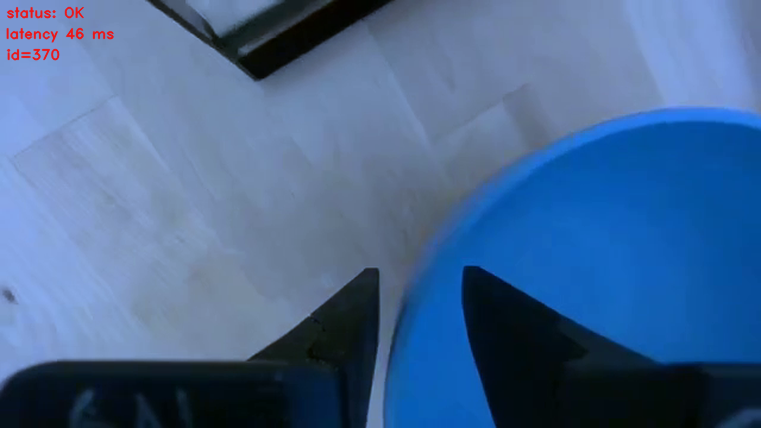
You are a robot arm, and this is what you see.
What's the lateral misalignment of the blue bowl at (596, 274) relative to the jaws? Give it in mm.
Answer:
Best guess: 72 mm to the right.
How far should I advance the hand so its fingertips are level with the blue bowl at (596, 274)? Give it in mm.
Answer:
I'd say 35 mm.
